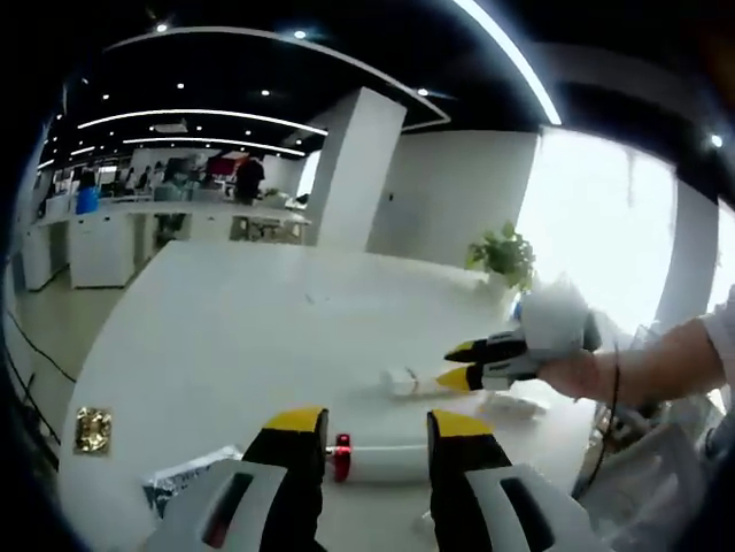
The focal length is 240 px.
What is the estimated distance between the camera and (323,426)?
0.325 feet

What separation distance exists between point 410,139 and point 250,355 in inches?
147.82

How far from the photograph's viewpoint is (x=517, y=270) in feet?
3.123

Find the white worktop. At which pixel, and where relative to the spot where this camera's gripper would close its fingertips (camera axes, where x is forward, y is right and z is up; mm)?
(230, 334), offset (209, -234, -3)

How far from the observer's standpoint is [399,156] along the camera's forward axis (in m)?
3.228

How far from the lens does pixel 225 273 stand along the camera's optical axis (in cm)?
54.5

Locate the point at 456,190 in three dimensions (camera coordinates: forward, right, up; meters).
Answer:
(2.521, 0.898, 1.276)

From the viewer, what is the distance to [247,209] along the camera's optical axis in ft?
7.774

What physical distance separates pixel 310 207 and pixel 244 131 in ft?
11.550

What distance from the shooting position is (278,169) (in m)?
4.607

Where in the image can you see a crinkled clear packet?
(168, 483)

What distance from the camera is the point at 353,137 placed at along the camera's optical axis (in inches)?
88.78

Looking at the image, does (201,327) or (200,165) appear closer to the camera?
(201,327)

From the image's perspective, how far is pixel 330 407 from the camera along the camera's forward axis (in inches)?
10.43

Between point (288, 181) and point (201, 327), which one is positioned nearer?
point (201, 327)

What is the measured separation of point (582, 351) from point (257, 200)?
442.2cm

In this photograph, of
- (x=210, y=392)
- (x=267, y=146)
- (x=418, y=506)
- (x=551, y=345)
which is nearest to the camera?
(x=418, y=506)

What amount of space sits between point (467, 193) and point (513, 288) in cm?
186.2

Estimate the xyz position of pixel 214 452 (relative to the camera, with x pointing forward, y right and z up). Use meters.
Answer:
(0.155, -0.154, -0.142)

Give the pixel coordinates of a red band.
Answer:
(342, 458)
